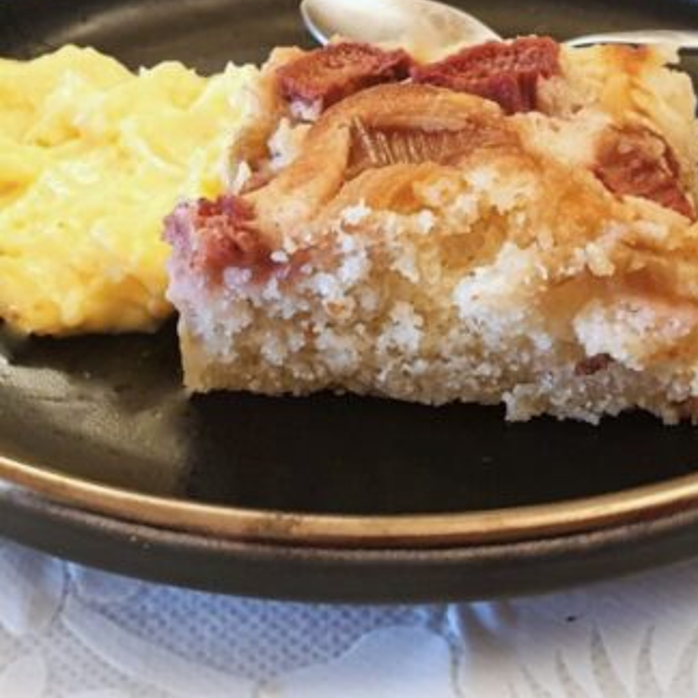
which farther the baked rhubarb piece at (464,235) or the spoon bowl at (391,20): spoon bowl
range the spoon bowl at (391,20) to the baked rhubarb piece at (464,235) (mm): 97
